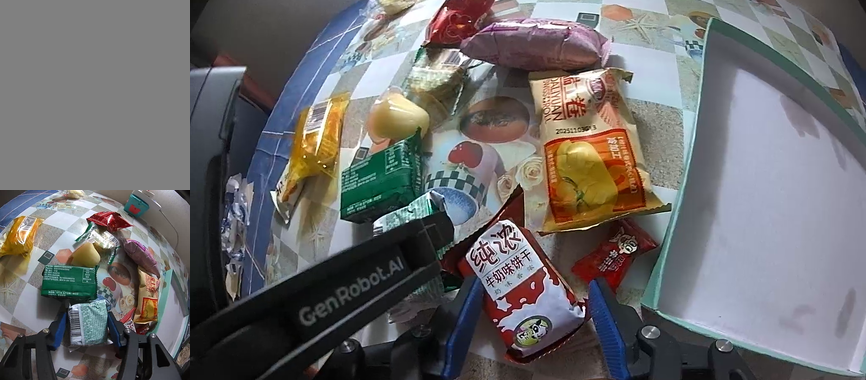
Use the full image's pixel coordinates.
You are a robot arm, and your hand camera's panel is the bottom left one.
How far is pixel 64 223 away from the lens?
15.2 cm

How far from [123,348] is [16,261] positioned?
7.68 inches

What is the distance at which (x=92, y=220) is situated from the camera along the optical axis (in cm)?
16.3

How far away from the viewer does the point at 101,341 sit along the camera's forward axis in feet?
0.322

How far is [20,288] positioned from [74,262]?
0.320 ft

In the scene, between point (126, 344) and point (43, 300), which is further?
point (43, 300)

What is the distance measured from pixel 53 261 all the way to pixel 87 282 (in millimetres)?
68

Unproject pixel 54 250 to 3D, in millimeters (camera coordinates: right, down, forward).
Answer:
(-67, -59, 134)

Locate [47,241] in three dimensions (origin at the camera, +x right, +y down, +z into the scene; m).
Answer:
(-0.083, -0.081, 0.133)

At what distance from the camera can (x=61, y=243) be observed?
0.460 feet

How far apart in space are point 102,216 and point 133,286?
0.158m

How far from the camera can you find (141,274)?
151mm

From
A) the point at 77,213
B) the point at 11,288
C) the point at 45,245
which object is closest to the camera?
the point at 11,288

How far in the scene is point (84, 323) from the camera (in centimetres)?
10.1

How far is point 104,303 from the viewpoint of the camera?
0.116 metres

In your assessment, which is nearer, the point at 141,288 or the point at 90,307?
the point at 90,307

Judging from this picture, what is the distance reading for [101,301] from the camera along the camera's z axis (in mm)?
117

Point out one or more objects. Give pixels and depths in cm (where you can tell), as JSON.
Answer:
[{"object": "red packet", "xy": [107, 220], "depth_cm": 14.3}, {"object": "orange packet", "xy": [16, 238]}, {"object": "patterned tablecloth", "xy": [13, 292], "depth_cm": 9.8}, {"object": "pale green snack packet", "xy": [89, 323], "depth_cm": 10.2}, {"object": "dark green packet", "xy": [69, 281], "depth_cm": 10.6}, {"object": "yellow jelly cup", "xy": [86, 256], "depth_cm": 11.8}]
